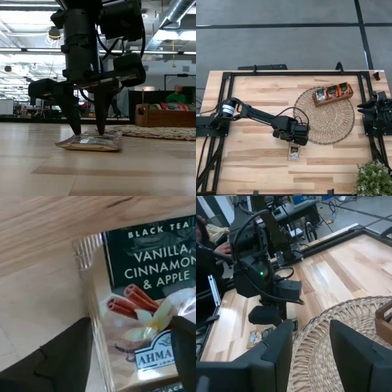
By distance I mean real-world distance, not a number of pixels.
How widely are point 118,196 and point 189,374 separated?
0.064m

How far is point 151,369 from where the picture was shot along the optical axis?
0.100 meters

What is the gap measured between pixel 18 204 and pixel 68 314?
3.7 centimetres

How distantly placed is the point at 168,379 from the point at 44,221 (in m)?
0.079

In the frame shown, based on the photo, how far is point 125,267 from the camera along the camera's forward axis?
8.2 cm

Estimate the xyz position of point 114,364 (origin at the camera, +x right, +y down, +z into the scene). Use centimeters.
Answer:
(0.7, 2.7, 9.7)

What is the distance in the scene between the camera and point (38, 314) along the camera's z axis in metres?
0.080

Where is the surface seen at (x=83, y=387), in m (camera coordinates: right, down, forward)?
(-0.005, 0.034, 0.092)

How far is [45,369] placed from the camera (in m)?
0.064

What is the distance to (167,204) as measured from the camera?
7.6cm

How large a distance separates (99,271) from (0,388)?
5.2 cm

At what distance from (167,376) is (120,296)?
0.043m

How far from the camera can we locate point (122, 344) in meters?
0.093

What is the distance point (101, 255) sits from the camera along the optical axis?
8.0 cm

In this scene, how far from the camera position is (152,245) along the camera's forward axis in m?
0.081

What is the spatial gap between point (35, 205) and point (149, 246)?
3.7 cm

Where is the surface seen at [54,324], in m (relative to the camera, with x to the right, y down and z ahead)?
(-0.014, 0.010, 0.084)

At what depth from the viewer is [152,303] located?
8.7cm
